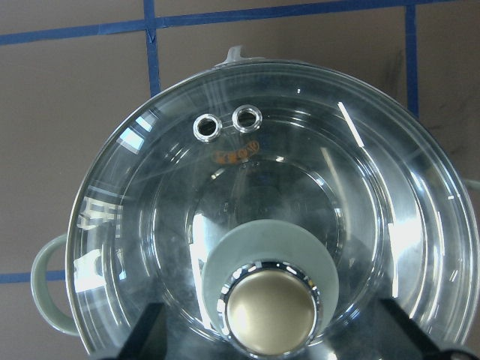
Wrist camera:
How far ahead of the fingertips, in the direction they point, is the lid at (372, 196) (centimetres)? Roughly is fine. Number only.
10
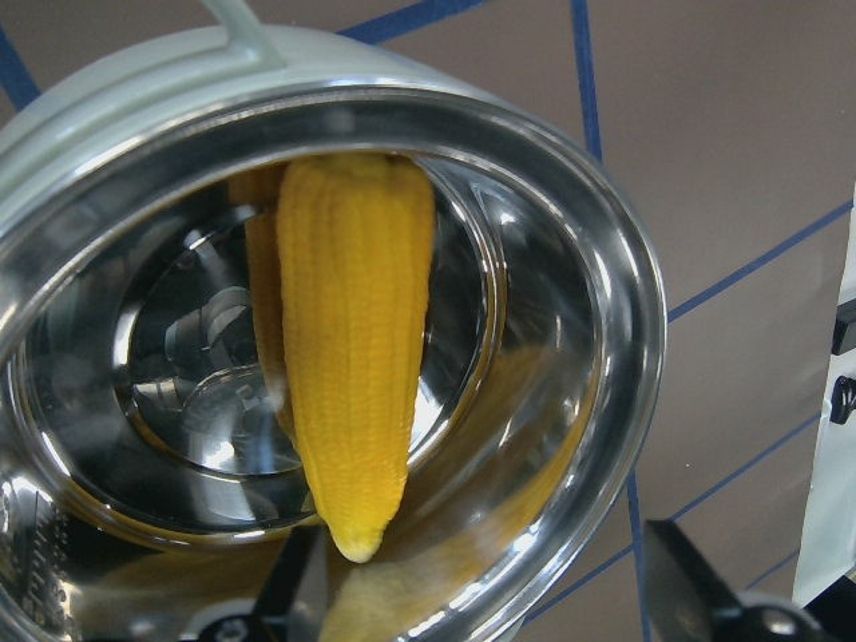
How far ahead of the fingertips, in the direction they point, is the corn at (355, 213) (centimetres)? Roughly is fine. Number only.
5
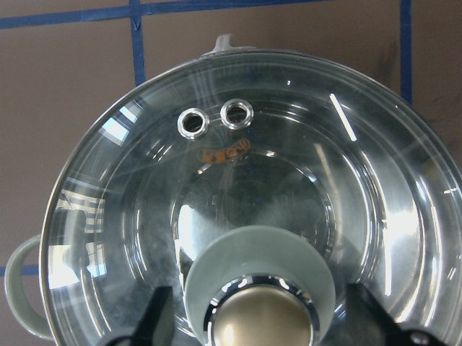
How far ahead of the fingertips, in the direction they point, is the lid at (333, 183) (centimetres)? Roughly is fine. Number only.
10
